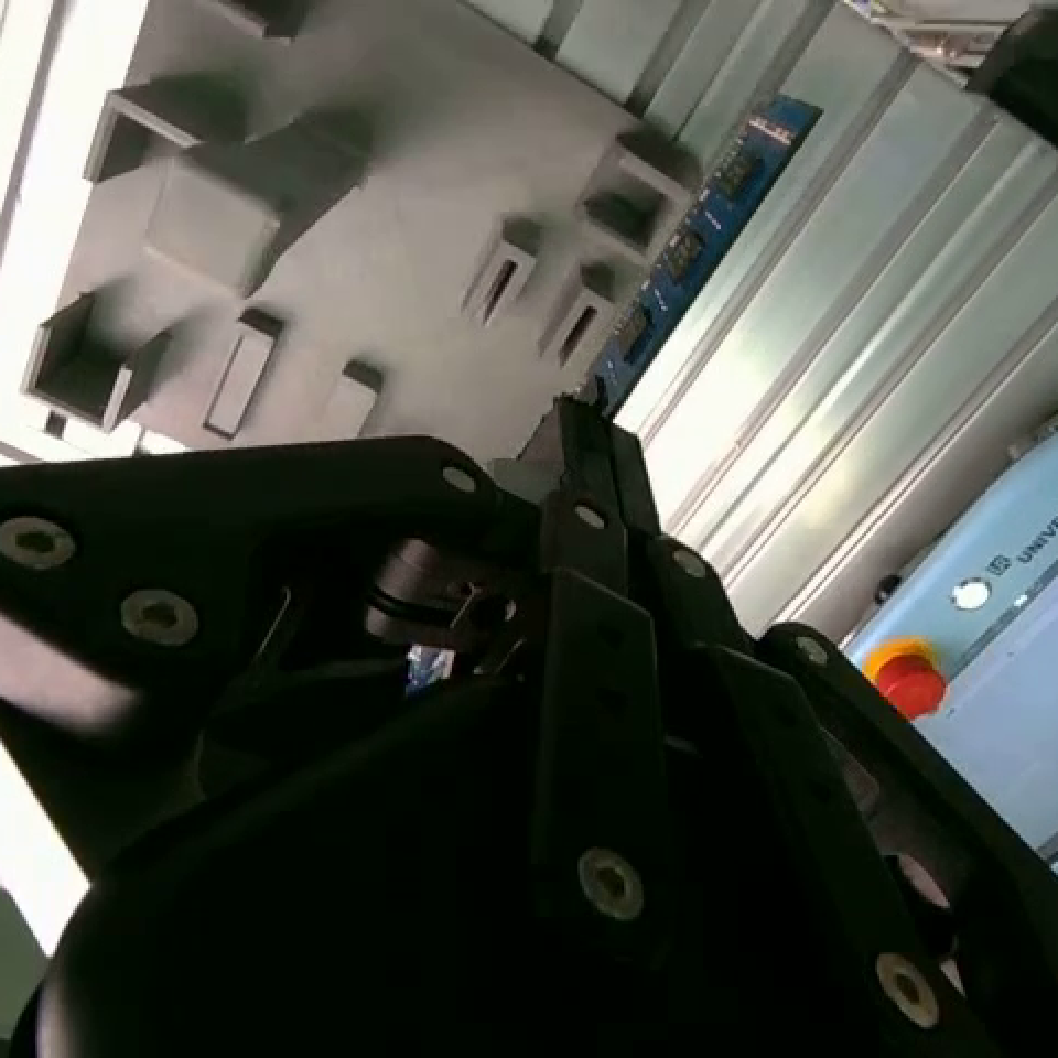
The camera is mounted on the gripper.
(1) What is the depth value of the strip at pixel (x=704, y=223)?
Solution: 16.4 cm
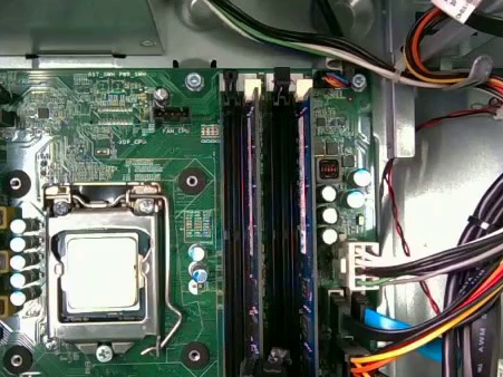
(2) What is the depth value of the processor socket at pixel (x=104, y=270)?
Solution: 18.4 cm
